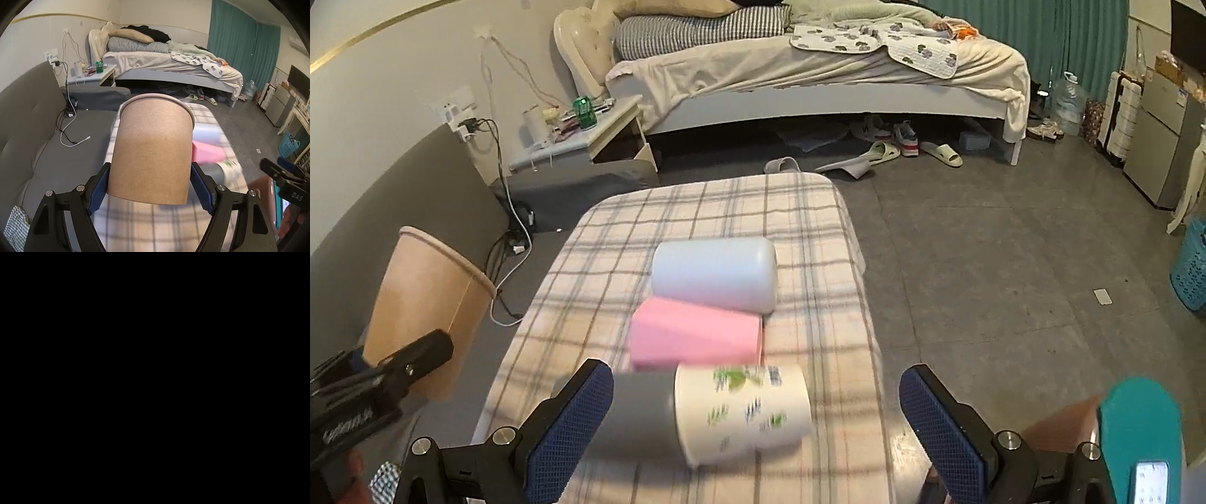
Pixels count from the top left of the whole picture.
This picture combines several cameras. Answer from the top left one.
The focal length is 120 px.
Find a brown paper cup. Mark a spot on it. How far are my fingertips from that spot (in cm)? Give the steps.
Where the fingertips would meet: pixel (150, 163), depth ~ 13.1 cm
Brown paper cup: pixel (153, 147), depth ~ 8.4 cm
Ahead = object depth - fingertip depth = 8.4 - 13.1 = -4.7 cm
Right of the fingertips ~ 0.2 cm
Down from the fingertips ~ -2.4 cm
Distance = sqrt(ahead**2 + right**2 + down**2) = sqrt((-4.7)**2 + 0.2**2 + (-2.4)**2) = 5.3 cm
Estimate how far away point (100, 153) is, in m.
0.54
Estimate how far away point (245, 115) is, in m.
1.50
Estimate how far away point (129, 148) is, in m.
0.09
